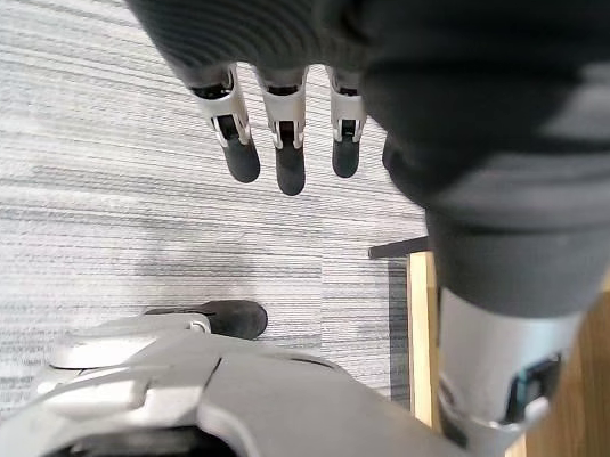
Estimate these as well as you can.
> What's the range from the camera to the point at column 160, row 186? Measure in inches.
About 20.2 in.
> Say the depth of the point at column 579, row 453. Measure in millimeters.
About 344 mm from the camera.
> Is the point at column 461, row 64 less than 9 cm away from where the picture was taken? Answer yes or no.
Yes.
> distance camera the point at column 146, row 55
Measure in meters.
The camera is 0.528 m from the point at column 146, row 55.
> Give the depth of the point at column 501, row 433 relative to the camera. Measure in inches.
Estimated at 2.7 in.
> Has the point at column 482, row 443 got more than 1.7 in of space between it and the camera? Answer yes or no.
Yes.
